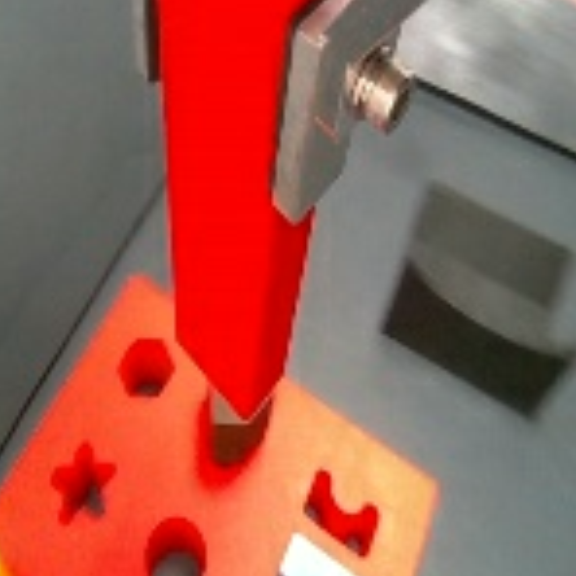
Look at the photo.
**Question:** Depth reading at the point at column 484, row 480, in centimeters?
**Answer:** 46.4 centimeters

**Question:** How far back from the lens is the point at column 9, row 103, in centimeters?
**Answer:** 42.0 centimeters

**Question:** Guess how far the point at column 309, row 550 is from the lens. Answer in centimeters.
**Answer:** 27.1 centimeters

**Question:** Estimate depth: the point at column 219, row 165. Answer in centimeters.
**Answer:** 16.7 centimeters

